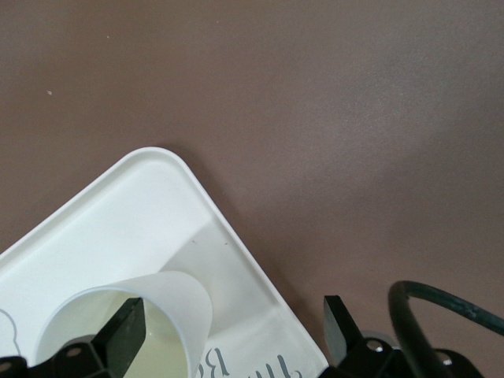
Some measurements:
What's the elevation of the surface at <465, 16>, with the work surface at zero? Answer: about 0.0 inches
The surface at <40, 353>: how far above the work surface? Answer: about 3.3 inches
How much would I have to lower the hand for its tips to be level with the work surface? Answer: about 2.2 inches
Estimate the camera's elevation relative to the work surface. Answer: about 8.6 inches
